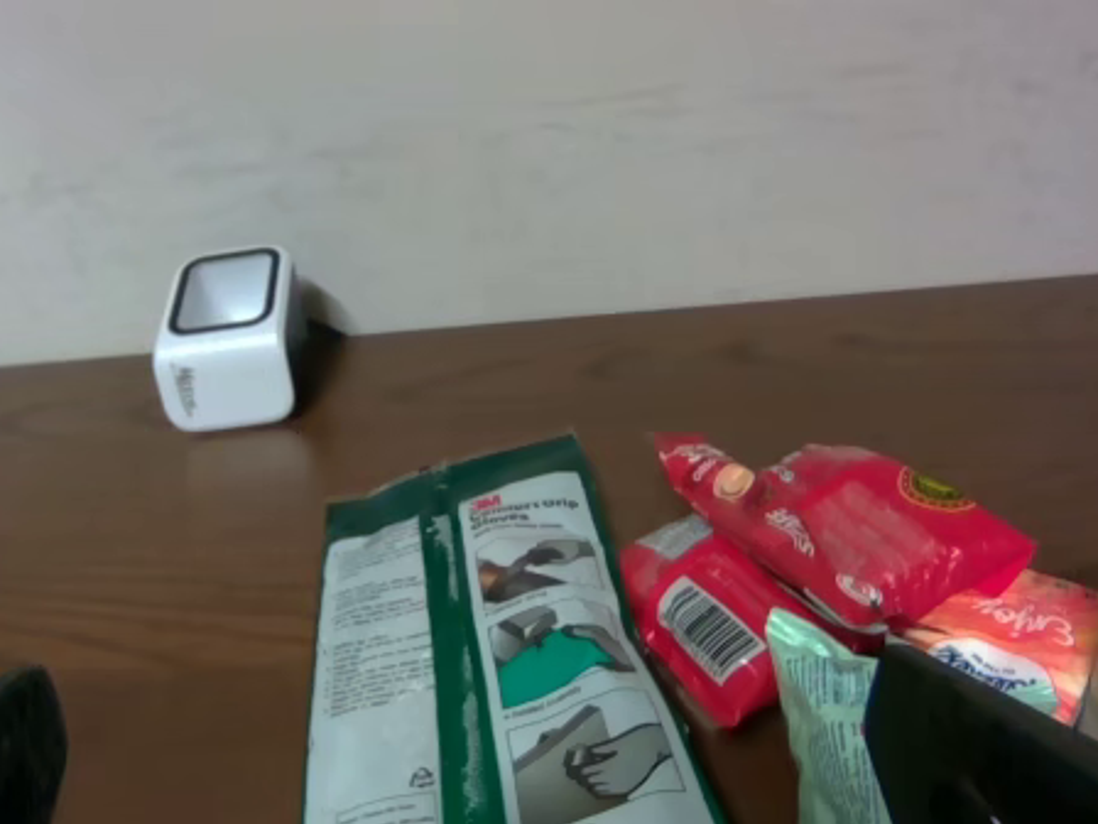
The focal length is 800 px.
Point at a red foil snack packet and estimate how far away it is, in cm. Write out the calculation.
Pixel: (707, 597)
Endpoints: (663, 661), (756, 568)
Size in the image = √((756 − 663)² + (661 − 568)²) = 132 px
Physical size ≈ 4.9 cm
Depth = focal length × physical size / size in the image = 800 × 4.9 / 132 = 29.7 cm
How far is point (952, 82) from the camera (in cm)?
50.1
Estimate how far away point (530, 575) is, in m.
0.324
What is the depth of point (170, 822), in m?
0.281
